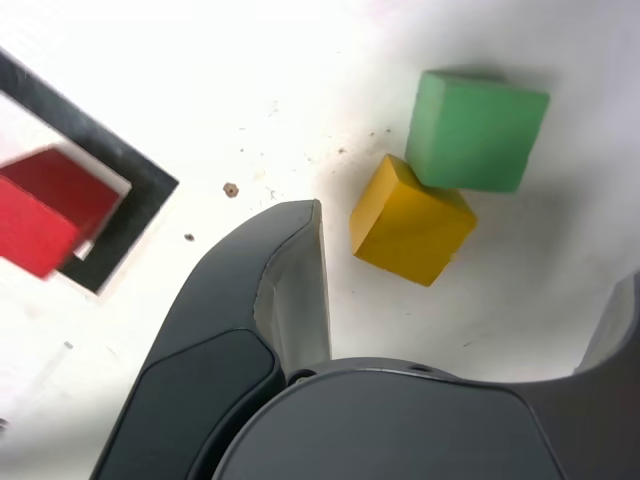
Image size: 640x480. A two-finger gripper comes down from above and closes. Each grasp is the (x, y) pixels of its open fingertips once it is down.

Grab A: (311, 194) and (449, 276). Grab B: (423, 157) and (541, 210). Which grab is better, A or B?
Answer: A

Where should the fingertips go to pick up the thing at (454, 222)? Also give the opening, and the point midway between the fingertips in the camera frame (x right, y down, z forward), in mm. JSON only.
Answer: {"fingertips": [[370, 140], [494, 195]], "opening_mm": 69, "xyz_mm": [56, -34, 186]}

